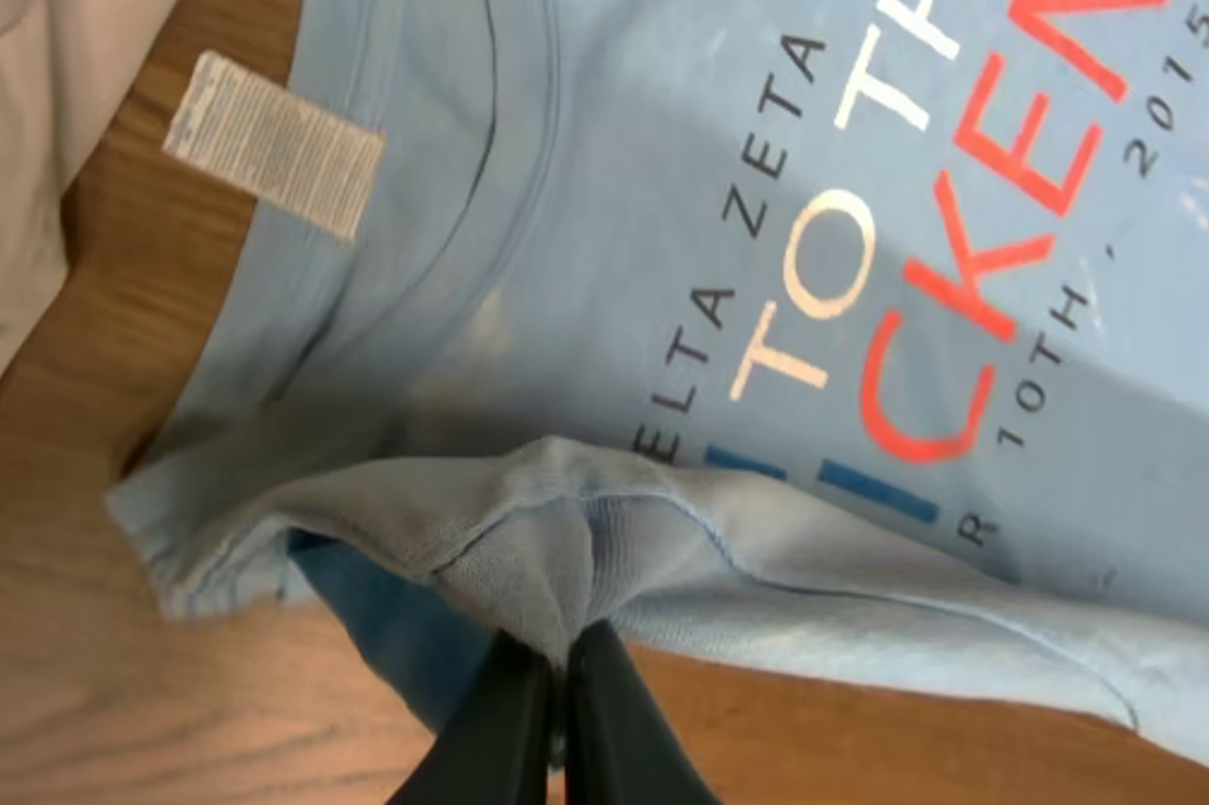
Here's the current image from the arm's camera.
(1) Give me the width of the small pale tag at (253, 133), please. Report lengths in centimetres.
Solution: 2.6 centimetres
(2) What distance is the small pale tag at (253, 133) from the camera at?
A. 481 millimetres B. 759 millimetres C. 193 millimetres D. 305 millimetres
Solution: C.
